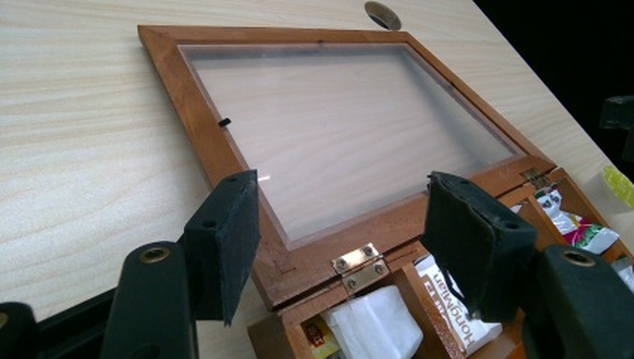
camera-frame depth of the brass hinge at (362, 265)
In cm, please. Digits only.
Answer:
14.1
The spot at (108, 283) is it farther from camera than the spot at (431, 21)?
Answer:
no
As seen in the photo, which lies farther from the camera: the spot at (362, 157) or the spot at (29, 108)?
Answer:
spot at (362, 157)
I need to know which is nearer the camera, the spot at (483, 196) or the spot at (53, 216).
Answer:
spot at (483, 196)
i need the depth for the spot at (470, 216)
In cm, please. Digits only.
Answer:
7.8
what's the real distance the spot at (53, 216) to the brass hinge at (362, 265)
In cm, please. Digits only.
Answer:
14.2
